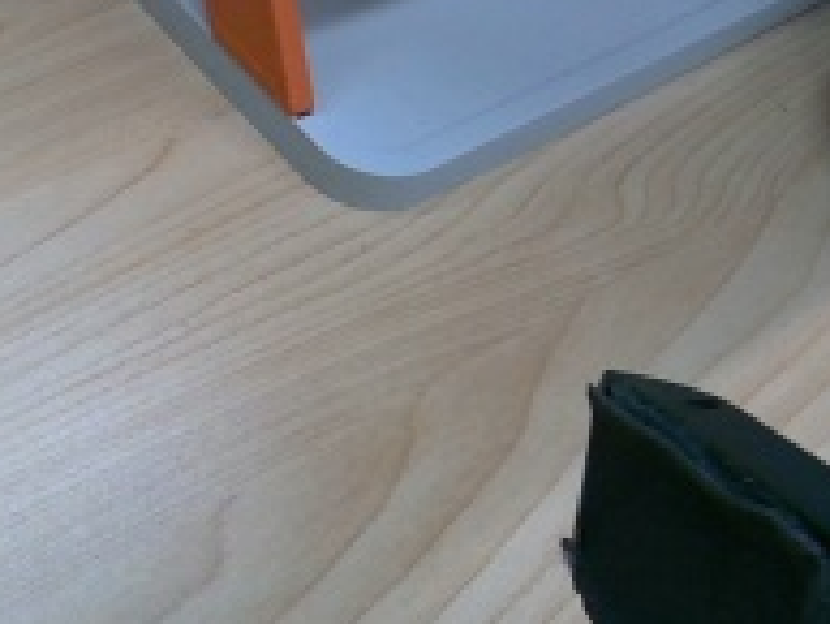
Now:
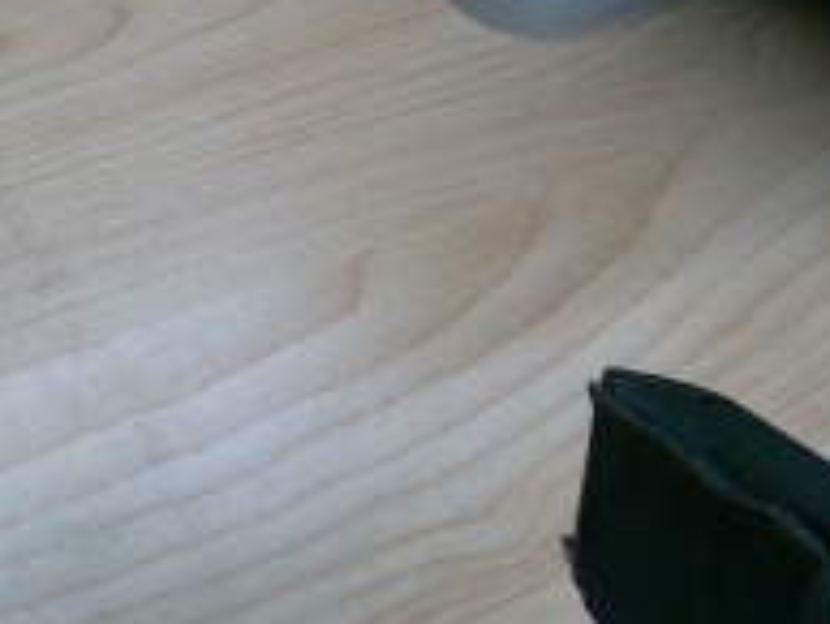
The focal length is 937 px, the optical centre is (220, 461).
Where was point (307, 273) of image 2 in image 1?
[163, 535]
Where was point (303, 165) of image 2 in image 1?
[152, 400]
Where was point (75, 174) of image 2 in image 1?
out of view
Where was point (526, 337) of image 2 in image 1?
[406, 583]
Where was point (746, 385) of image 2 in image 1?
hidden
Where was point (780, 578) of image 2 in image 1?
on the gripper
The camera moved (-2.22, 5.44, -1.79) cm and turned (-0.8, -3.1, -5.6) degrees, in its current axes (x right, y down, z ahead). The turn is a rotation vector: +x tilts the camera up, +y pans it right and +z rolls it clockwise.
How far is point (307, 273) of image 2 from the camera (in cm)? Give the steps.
Match in image 1: (163, 535)
Lens distortion: small
Corrected for the turn = (163, 535) rotated by (0.8, 3.1, 5.6) degrees = (207, 518)
Disparity in y = 518 − 273 = 245 px
Pixels from centre = 518 − 461 = 57 px
Depth = (focal length × move down − pixels from centre × move ahead) ÷ disparity = (937 × 5.44 − 57 × (-1.79)) ÷ 245 = (5097.28 − (-102.03)) ÷ 245 = 5199.31 ÷ 245 = 21.2 cm
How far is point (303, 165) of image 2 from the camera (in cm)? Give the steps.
Match in image 1: (152, 400)
Lens distortion: small
Corrected for the turn = (152, 400) rotated by (0.8, 3.1, 5.6) degrees = (210, 383)
Disparity in y = 383 − 165 = 218 px
Pixels from centre = 383 − 461 = -78 px
Depth = (focal length × move down − pixels from centre × move ahead) ÷ disparity = (937 × 5.44 − (-78) × (-1.79)) ÷ 218 = (5097.28 − 139.62) ÷ 218 = 4957.66 ÷ 218 = 22.7 cm
